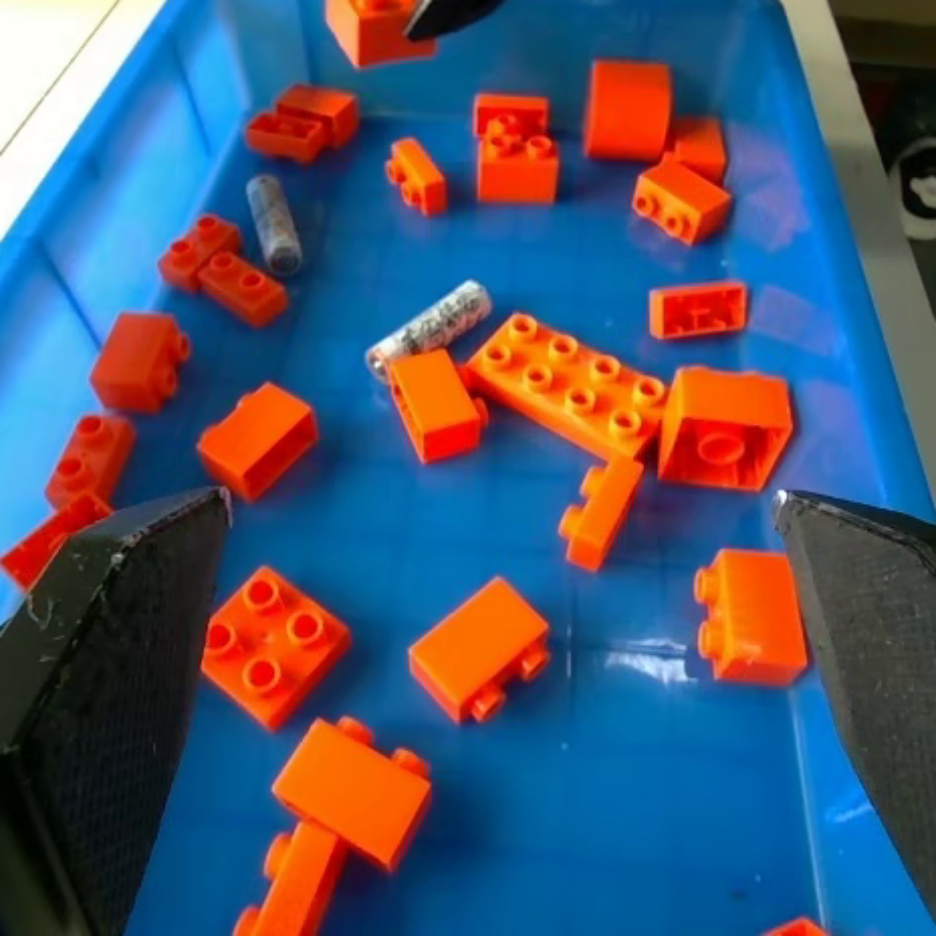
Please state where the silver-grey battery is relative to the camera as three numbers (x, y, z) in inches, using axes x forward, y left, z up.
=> [10.1, -0.4, 1.9]
